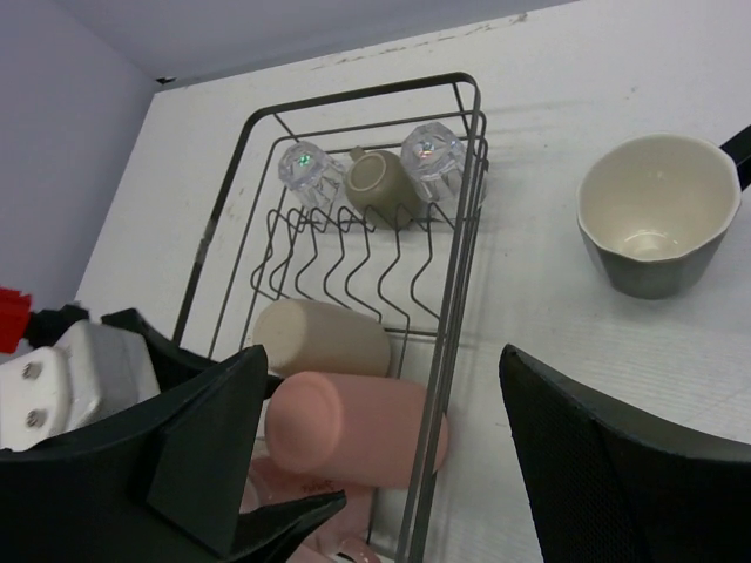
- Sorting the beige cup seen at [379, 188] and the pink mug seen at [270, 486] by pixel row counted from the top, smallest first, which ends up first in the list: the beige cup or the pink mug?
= the beige cup
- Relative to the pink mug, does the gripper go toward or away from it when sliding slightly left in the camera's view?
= toward
